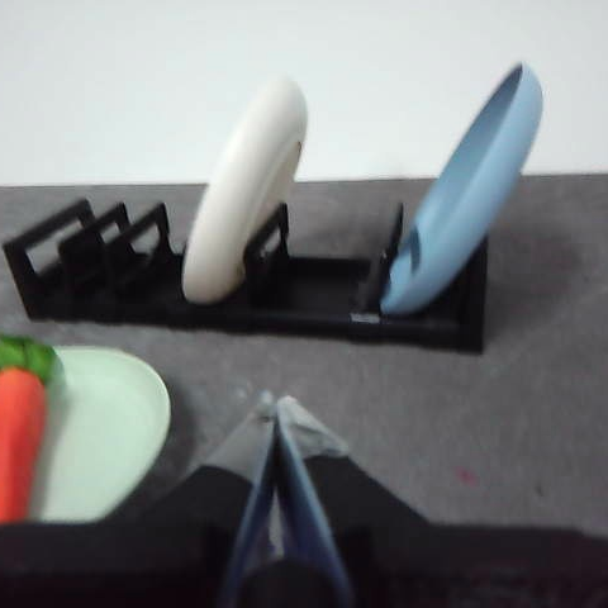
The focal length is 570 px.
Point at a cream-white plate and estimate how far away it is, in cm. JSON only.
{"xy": [242, 191], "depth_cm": 38.6}
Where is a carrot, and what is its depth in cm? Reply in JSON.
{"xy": [8, 445], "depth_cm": 33.5}
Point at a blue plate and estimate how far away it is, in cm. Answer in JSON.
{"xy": [464, 191], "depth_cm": 33.3}
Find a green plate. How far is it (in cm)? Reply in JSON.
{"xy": [104, 426], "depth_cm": 38.4}
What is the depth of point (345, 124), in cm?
75.9
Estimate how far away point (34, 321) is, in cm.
53.2
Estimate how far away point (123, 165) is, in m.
0.877
